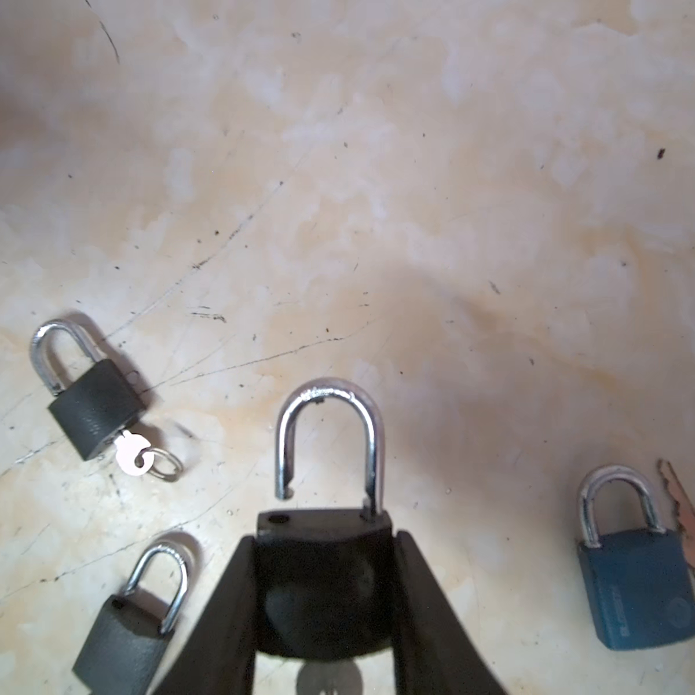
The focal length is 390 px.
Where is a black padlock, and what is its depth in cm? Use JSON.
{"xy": [127, 640], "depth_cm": 15.8}
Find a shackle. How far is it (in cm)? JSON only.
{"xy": [328, 387], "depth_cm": 10.1}
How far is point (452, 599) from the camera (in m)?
0.165
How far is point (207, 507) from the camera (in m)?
0.173
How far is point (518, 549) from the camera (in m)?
0.165
